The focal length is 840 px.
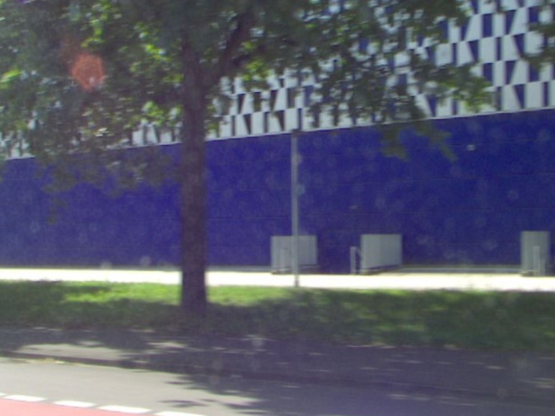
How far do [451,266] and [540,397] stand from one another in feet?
63.2

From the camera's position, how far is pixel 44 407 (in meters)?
8.57

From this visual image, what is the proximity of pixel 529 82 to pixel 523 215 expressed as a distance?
4.00 m

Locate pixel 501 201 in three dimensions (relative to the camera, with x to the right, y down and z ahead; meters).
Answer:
(7.12, -0.16, 27.27)

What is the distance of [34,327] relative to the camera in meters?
16.6

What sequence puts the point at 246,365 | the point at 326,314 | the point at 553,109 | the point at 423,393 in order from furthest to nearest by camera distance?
the point at 553,109
the point at 326,314
the point at 246,365
the point at 423,393

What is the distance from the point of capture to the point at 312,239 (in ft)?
98.9

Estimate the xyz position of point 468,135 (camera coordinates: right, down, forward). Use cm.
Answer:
(617, -222, 2788)

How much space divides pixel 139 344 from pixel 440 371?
17.2 ft

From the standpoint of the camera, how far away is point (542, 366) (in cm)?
1098

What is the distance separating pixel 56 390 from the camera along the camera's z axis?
9.83 m

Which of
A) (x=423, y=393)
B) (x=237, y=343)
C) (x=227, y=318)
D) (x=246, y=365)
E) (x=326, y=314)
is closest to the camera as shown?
(x=423, y=393)

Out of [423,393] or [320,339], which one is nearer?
[423,393]

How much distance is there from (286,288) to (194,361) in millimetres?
10114

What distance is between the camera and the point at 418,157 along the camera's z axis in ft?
94.1

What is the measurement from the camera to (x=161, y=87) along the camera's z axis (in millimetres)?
18482

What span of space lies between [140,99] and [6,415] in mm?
9194

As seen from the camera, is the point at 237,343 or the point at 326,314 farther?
the point at 326,314

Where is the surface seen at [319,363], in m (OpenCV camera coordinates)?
(0.57, 2.08, 11.58)

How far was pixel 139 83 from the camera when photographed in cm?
1651

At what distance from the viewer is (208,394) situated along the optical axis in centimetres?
959

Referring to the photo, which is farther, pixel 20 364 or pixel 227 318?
pixel 227 318

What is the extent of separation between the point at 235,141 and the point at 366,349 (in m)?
20.0
